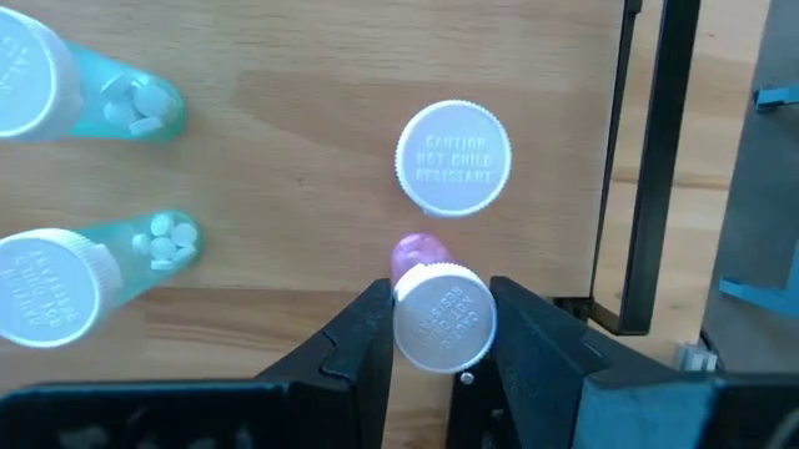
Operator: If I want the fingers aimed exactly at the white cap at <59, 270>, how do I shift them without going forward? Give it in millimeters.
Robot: Left: 88 millimeters, then up: 15 millimeters.
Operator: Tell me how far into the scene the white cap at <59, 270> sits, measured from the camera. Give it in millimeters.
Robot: 89 millimeters.
